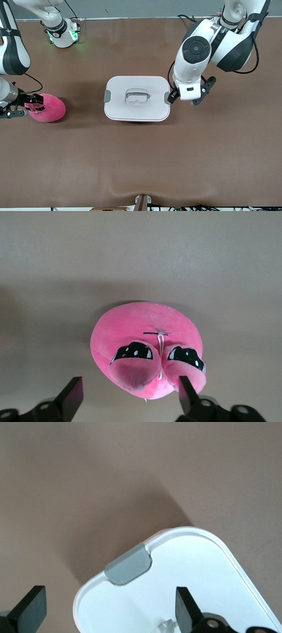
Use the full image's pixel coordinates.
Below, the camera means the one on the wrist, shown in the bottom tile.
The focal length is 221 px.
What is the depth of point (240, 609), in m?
0.289
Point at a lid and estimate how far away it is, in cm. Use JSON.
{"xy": [197, 570], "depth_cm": 28.2}
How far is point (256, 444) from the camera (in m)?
0.380
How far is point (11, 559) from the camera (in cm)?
48.7
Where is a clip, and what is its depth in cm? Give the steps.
Pixel: (128, 564)
Opposite edges: (108, 579), (148, 553)
Apparent size = sqrt((148 - 108)^2 + (579 - 553)^2) = 48 px
Actual size ≈ 6.3 cm
Distance = focal length * actual size / apparent size = 221 * 6.3 / 48 = 29.0 cm
